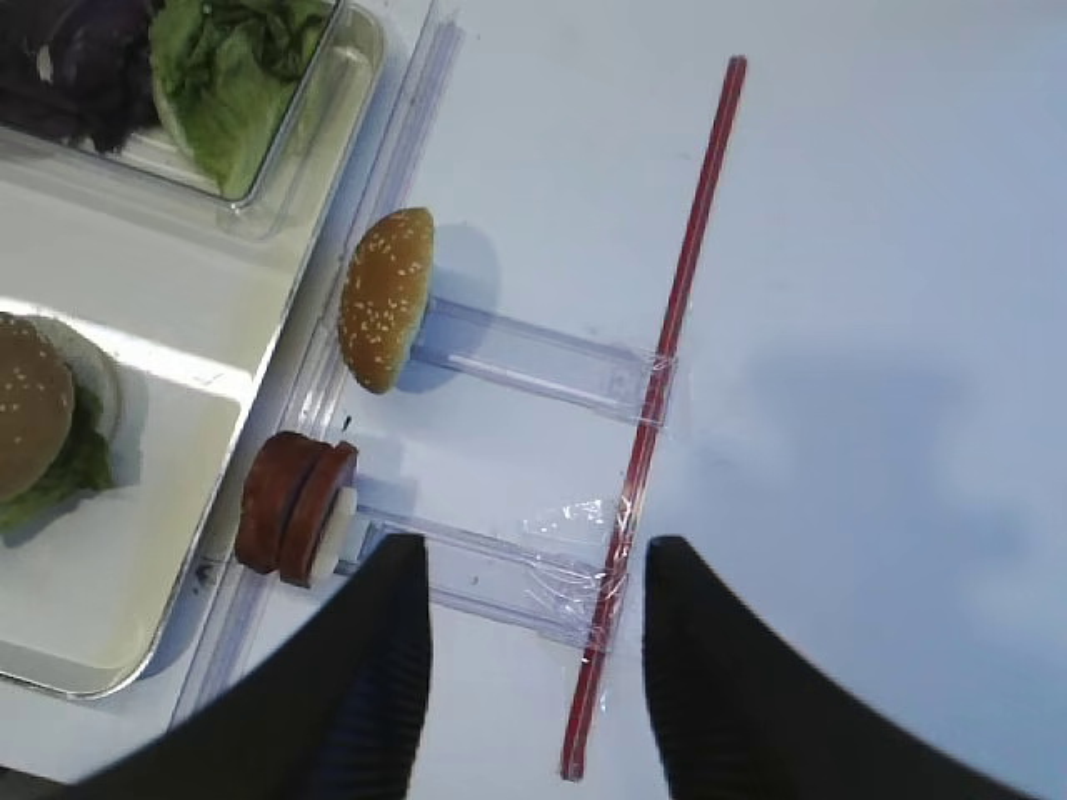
the twin sesame bun near (387, 284) longest dimension = 3.2 in.
range to the red strip = 15.0 in.
